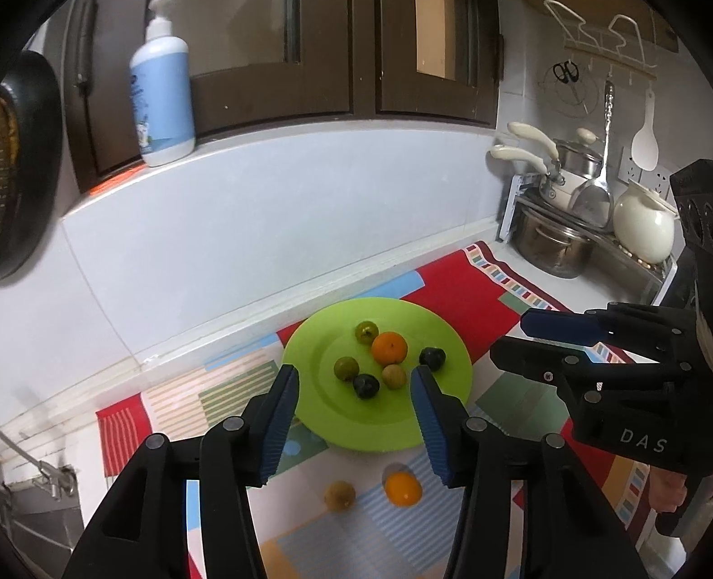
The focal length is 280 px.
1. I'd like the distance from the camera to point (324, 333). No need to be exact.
It's roughly 35 centimeters from the lens.
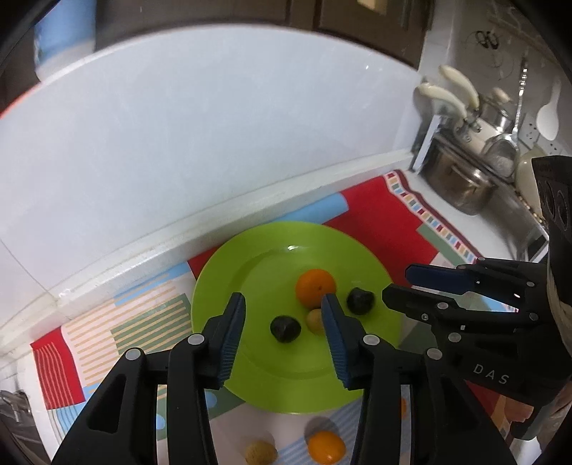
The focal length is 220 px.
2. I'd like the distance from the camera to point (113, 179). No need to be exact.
It's roughly 14 centimeters from the lens.
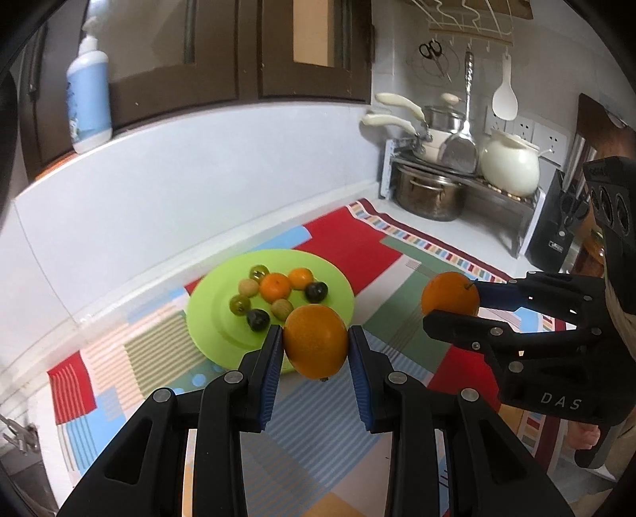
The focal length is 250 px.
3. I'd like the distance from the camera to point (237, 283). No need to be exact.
It's roughly 35 centimeters from the lens.
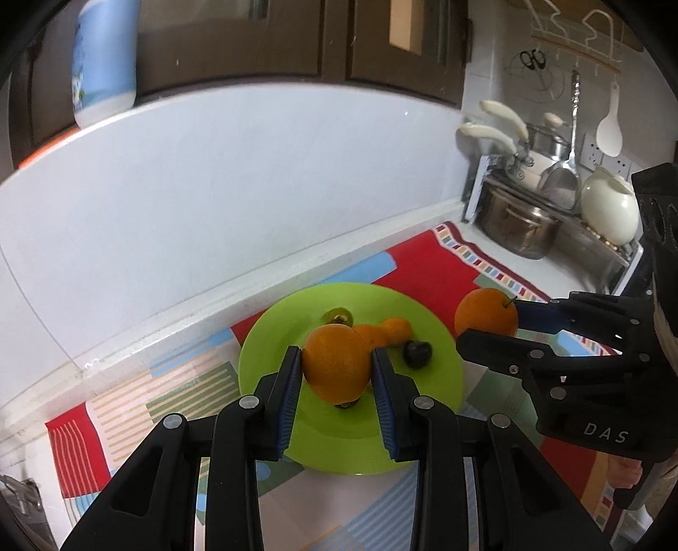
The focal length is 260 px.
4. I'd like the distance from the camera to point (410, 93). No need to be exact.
It's roughly 34 centimeters from the lens.
